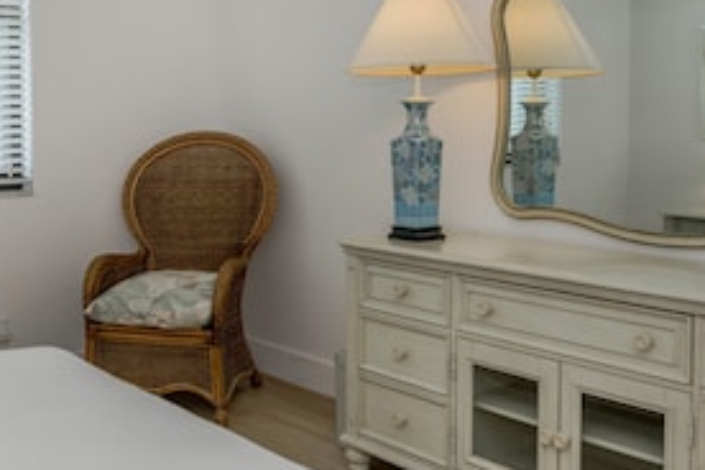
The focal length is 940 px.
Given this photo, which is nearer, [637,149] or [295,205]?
[637,149]

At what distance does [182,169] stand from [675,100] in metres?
2.17

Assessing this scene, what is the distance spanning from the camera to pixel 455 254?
2912 mm

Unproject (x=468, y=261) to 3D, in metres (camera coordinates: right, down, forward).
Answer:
(0.33, 0.07, 2.80)

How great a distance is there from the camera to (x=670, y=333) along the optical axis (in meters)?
2.38

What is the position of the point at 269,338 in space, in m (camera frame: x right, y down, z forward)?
(-0.39, 0.47, 4.42)

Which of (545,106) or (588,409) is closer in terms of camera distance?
(588,409)

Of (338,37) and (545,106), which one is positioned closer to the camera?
(545,106)

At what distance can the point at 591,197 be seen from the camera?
3049 millimetres

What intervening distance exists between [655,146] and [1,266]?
105 inches

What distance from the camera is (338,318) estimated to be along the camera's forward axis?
4031 mm

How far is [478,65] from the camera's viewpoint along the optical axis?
123 inches

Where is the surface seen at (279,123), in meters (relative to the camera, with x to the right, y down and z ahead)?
(-0.34, -0.51, 4.28)

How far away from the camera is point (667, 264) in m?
2.74

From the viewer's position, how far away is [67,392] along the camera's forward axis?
2.16 meters

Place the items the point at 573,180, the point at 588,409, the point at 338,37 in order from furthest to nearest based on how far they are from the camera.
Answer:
the point at 338,37, the point at 573,180, the point at 588,409

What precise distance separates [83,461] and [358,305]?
1.58m

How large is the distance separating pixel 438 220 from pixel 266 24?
153 cm

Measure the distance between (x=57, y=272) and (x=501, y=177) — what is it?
2033mm

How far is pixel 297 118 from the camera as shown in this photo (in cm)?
418

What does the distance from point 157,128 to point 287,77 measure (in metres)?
0.69

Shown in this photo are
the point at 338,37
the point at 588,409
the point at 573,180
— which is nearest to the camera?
the point at 588,409

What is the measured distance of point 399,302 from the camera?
10.1 feet
